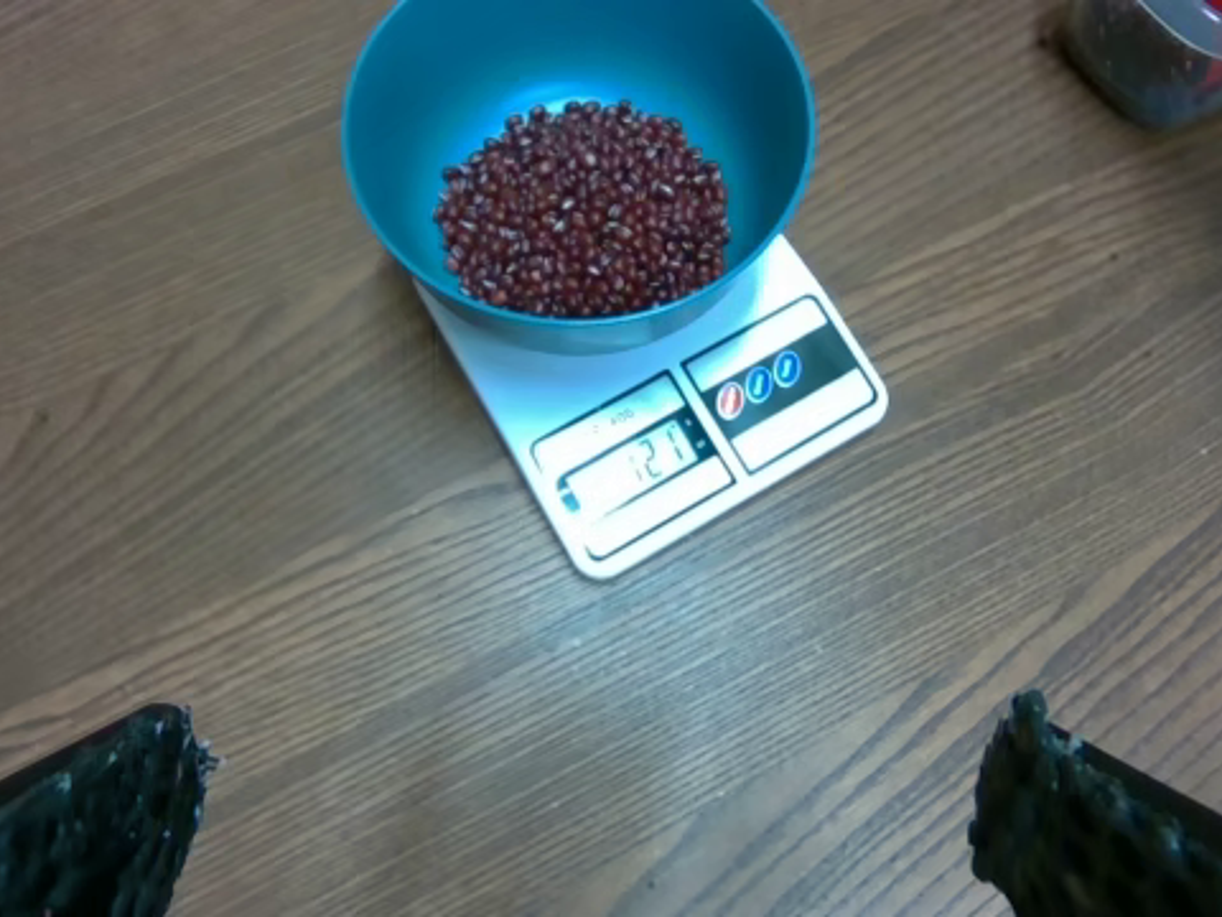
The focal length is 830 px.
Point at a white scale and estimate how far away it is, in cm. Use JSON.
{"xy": [655, 431], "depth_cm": 34.6}
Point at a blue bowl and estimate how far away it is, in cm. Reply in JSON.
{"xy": [467, 62], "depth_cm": 34.2}
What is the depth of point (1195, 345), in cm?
38.0
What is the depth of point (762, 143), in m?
0.332
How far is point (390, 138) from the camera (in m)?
0.319
